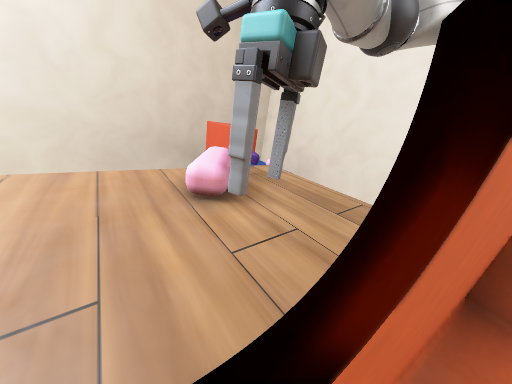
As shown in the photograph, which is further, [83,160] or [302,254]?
[83,160]

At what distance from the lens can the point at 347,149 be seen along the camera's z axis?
85.50 inches

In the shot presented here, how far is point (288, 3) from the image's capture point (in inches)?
5.57

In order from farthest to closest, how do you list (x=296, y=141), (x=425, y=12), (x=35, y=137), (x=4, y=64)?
(x=296, y=141) > (x=35, y=137) > (x=4, y=64) > (x=425, y=12)

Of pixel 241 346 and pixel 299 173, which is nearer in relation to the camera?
pixel 241 346

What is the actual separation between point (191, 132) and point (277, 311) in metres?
2.688

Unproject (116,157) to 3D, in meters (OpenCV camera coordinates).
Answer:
(-1.584, -0.392, 2.100)

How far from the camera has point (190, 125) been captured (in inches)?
96.77

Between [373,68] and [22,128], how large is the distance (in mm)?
3322

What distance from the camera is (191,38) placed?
2119mm

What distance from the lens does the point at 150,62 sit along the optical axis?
1.978 meters

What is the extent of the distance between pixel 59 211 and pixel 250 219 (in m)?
0.193

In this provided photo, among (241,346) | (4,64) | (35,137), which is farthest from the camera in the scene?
(35,137)

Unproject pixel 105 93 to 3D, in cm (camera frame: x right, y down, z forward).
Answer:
(-151.0, -98.8, 185.5)

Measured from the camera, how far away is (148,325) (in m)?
0.100

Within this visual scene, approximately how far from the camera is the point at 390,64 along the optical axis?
1.767 metres

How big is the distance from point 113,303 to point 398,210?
0.147m

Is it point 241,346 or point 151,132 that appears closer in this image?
point 241,346

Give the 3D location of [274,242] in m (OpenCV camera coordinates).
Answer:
(0.019, 0.051, 0.187)

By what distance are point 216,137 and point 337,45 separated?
5.870 ft

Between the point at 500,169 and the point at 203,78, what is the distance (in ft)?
9.264

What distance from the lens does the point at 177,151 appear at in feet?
8.132

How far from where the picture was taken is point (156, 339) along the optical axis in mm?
95
